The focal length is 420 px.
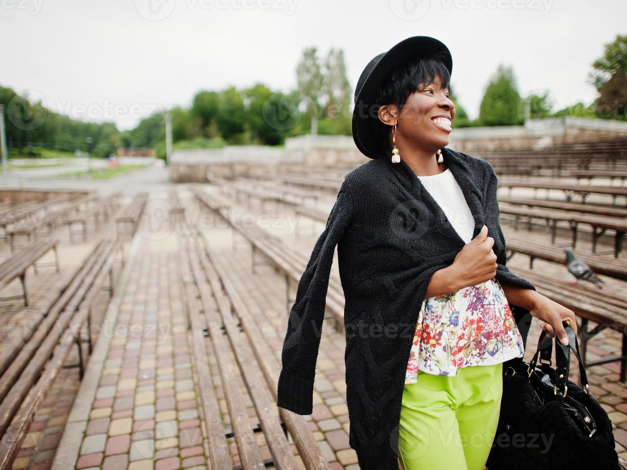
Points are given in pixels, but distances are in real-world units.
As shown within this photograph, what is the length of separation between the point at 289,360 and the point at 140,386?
7.53 ft

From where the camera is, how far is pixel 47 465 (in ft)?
7.53

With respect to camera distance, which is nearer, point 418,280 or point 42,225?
point 418,280

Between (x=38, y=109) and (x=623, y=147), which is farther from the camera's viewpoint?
(x=623, y=147)

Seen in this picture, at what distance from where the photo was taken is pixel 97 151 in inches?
1565

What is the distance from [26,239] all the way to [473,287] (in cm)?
972

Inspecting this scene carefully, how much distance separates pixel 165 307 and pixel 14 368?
95.1 inches

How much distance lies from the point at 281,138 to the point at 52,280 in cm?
4151

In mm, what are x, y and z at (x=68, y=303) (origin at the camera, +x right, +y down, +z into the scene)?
(-1989, 554, 3441)

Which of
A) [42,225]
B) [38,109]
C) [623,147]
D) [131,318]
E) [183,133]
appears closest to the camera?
[131,318]

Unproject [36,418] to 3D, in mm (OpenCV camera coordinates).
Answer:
(-1790, 1187, 2745)

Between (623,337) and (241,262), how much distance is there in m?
5.02

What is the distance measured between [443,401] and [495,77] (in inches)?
2016

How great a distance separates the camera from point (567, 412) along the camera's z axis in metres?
1.17

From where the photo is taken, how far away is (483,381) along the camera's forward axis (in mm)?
1258

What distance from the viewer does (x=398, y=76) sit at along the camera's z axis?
128cm

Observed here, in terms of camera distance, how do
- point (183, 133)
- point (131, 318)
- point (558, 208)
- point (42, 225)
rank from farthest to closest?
1. point (183, 133)
2. point (42, 225)
3. point (558, 208)
4. point (131, 318)

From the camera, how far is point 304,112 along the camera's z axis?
51662 mm

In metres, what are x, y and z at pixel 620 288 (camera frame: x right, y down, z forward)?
(3.44, 0.61, 4.72)

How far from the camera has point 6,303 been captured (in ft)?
16.2

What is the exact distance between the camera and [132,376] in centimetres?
328

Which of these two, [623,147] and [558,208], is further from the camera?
[623,147]

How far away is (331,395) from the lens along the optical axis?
2992mm
